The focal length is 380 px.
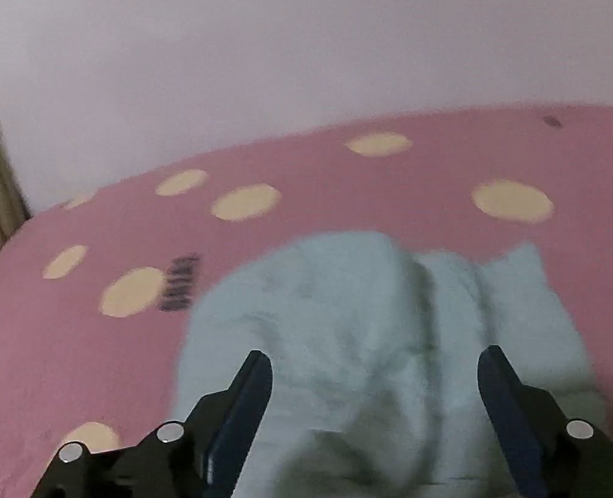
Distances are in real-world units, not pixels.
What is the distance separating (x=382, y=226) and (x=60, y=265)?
59.2 centimetres

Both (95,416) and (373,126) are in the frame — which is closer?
(95,416)

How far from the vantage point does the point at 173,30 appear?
27.16 inches

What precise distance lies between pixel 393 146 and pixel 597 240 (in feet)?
1.285

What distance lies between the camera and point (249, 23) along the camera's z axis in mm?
683

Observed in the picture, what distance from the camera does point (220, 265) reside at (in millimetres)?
480

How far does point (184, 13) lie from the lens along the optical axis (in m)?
0.666

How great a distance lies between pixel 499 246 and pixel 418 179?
0.189 meters

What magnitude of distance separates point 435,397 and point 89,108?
38.09 inches

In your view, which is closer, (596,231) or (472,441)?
(472,441)

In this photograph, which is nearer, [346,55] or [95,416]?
[95,416]

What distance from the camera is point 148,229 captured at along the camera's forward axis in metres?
0.616

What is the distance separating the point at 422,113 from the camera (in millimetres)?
754

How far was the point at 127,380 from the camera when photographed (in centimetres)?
35.5

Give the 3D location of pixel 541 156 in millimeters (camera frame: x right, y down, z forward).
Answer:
(372, -156, 509)

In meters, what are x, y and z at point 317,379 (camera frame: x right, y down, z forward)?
(0.006, 0.099, 0.273)

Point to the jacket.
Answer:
[371,341]

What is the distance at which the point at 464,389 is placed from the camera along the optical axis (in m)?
0.233
